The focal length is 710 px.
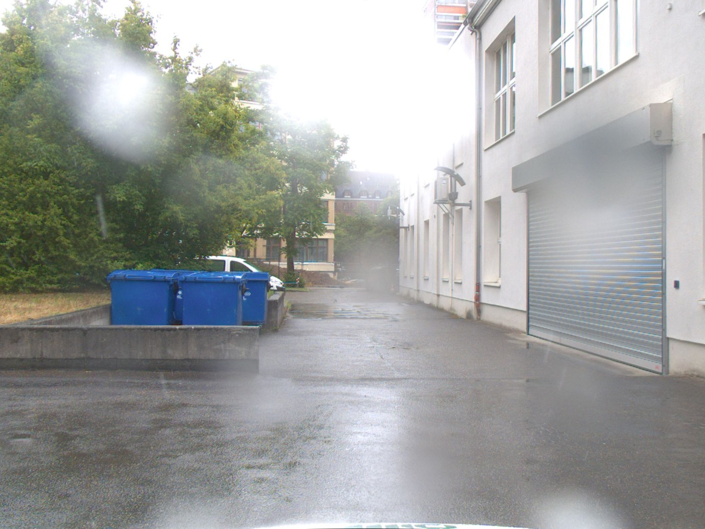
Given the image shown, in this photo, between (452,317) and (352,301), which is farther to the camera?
(352,301)

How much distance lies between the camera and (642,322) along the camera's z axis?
440 inches

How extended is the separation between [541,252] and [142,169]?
9.49 metres

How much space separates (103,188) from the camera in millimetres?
20370

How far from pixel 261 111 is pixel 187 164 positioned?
105ft

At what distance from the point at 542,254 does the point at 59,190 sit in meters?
11.1

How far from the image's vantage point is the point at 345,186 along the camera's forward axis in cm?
5017

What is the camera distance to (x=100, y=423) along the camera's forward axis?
8971mm

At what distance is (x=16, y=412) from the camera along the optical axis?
8.84 m

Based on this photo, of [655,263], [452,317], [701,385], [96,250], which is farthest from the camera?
[452,317]

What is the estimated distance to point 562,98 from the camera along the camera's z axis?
15.2 m

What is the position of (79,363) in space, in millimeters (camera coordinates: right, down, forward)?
(-3453, 1199, 9056)

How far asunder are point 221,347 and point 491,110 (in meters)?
13.8

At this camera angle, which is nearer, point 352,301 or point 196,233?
point 196,233

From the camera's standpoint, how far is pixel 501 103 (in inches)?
796

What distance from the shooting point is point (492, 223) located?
2057 centimetres

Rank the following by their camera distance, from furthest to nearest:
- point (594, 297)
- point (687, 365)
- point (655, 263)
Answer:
point (594, 297) > point (655, 263) > point (687, 365)

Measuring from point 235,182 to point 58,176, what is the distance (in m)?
5.01

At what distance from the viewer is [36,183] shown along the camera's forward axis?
53.6 feet

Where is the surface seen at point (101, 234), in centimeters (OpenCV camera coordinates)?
(-613, -71, 1743)

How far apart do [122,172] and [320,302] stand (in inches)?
563

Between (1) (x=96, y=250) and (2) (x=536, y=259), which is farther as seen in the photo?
(1) (x=96, y=250)

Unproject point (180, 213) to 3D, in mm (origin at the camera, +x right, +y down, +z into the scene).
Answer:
(-4255, -1205, 17717)
